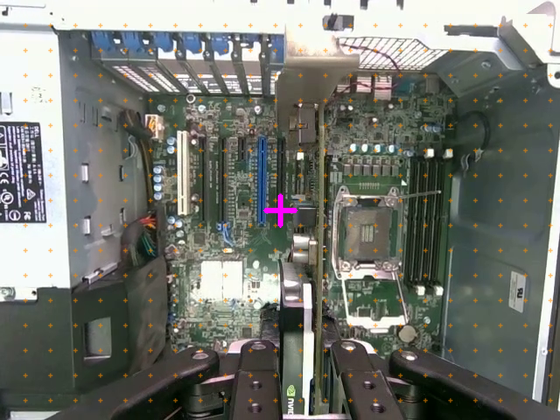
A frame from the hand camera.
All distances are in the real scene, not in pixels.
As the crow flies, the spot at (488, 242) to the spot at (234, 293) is 253 mm.
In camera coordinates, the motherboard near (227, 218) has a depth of 368 mm.
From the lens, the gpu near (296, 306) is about 126 mm away.
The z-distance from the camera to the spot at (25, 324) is 227 mm.
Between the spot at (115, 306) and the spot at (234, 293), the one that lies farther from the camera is the spot at (234, 293).
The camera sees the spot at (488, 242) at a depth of 307 mm.
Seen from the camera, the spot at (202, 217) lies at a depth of 364 mm.
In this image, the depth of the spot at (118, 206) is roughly 300 mm.
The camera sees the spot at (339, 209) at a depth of 370 mm.
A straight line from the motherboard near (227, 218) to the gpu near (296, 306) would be 251 mm long.
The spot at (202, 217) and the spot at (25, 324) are 177 mm apart.
